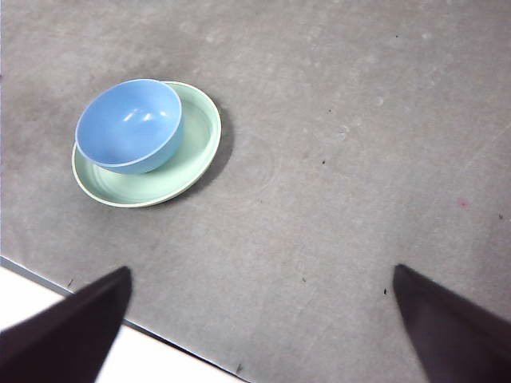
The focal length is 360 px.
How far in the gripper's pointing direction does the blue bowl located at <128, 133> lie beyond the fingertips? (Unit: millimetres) Roughly 386 millimetres
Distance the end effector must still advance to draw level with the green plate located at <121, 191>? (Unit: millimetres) Roughly 334 millimetres
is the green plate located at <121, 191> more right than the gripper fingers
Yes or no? No
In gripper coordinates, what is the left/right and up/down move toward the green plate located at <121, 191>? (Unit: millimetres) Left by 182 millimetres and down by 98 millimetres
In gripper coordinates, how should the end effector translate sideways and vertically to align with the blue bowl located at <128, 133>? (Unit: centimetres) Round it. Left by 18 centimetres and down by 3 centimetres
